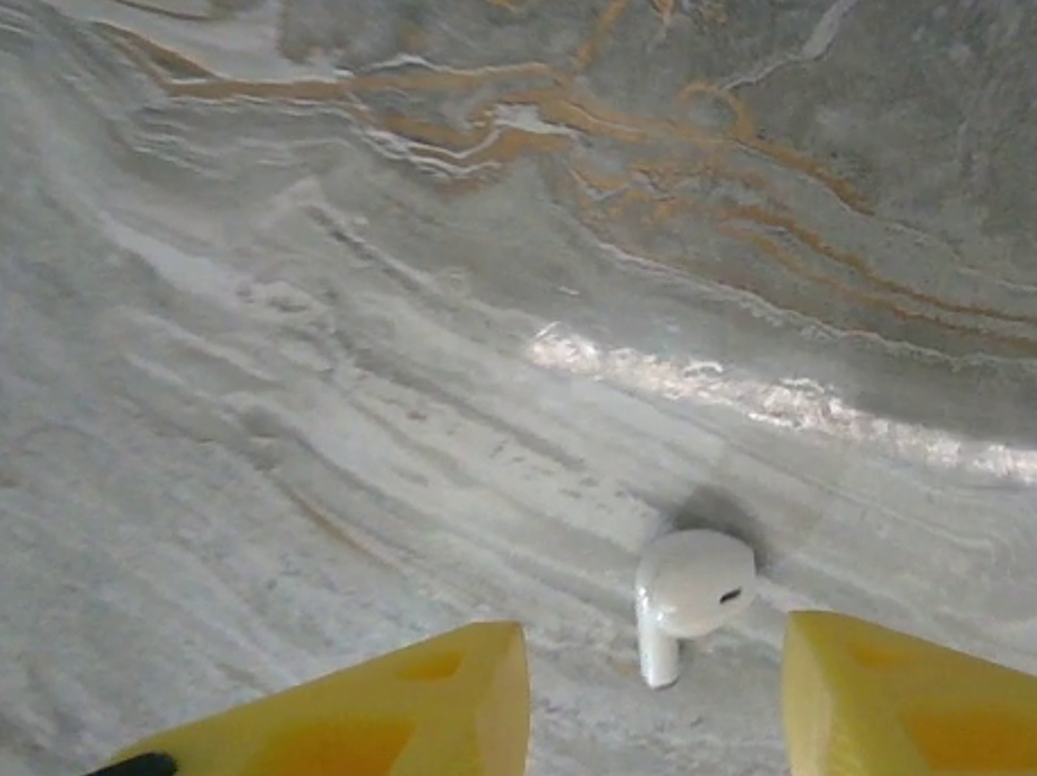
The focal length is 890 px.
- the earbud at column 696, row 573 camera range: 13 centimetres
